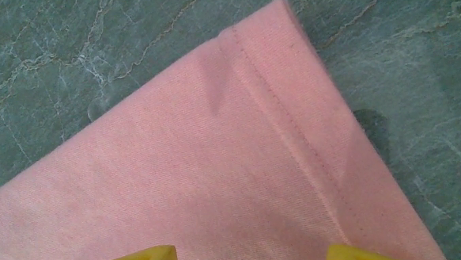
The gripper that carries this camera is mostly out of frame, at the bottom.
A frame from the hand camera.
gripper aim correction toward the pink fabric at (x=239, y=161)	0cm to the left and 2cm up
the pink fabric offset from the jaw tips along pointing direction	2cm
